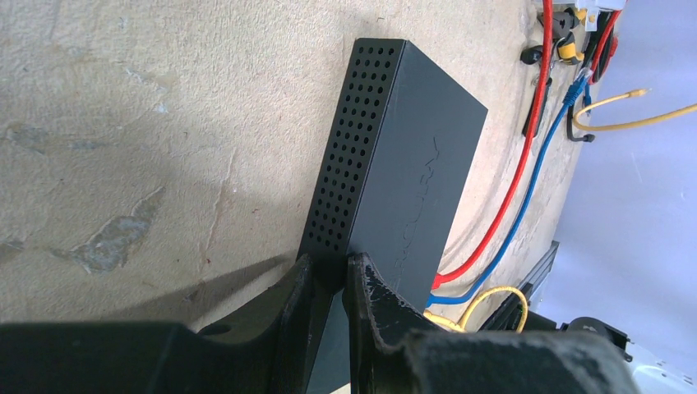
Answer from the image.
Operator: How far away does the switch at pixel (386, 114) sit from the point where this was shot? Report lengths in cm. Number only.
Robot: 13.8
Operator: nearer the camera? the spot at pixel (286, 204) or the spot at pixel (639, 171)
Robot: spot at pixel (286, 204)
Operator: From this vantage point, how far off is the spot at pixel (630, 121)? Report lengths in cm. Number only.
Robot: 64.5
